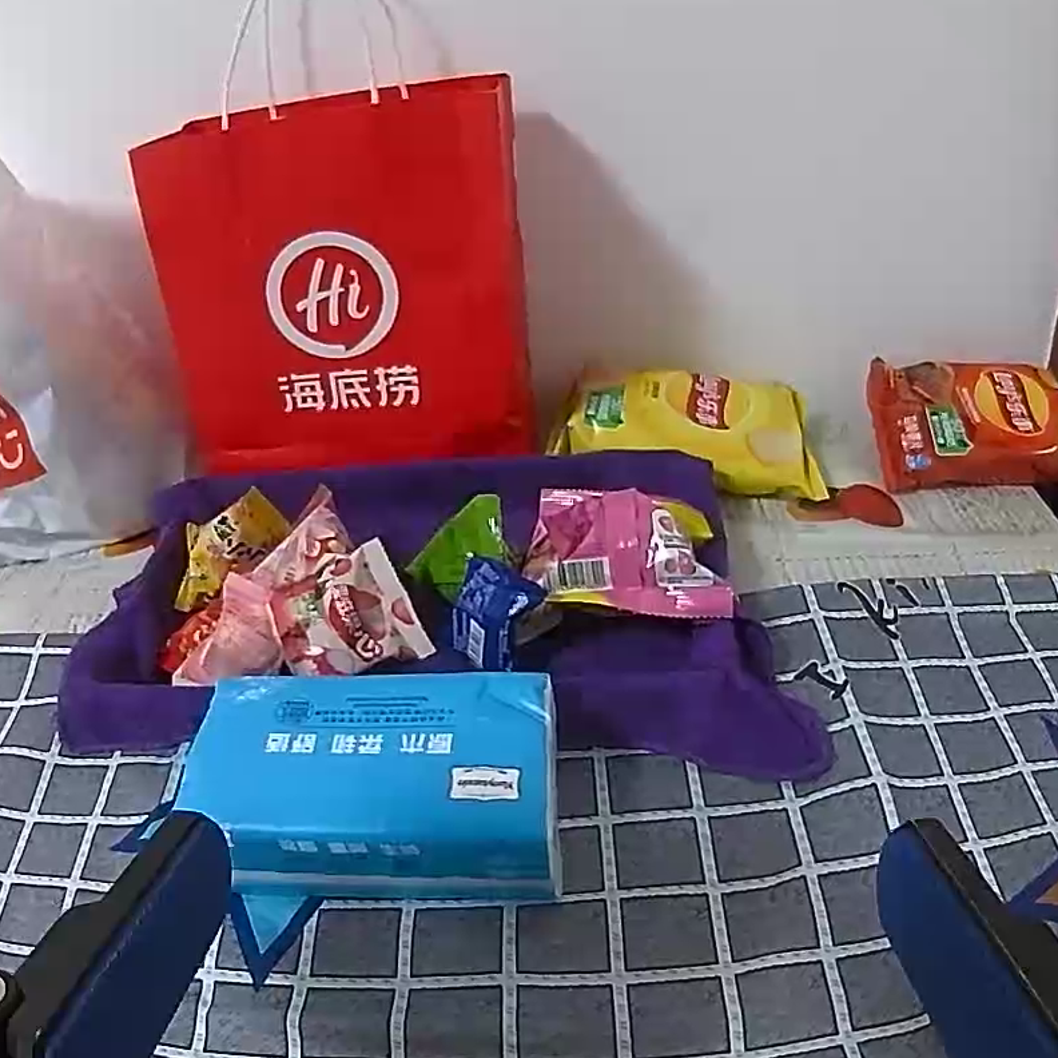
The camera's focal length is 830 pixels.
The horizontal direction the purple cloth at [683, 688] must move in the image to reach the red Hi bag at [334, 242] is left.
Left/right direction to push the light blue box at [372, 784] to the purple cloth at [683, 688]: right.
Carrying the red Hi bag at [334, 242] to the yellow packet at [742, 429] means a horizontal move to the right in the frame.
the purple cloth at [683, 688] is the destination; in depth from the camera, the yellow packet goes closer
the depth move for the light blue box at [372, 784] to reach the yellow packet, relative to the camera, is farther
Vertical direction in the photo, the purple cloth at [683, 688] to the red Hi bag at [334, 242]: up.
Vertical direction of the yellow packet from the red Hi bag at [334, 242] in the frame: down
